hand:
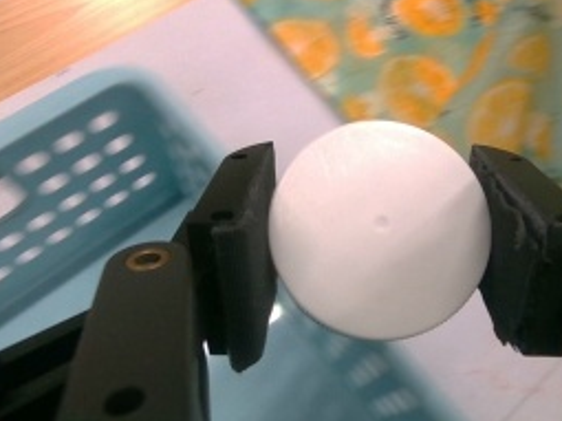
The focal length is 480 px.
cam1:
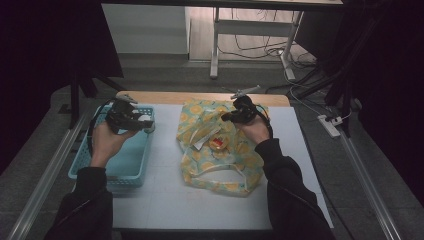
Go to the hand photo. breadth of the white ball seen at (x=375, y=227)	3.8 centimetres
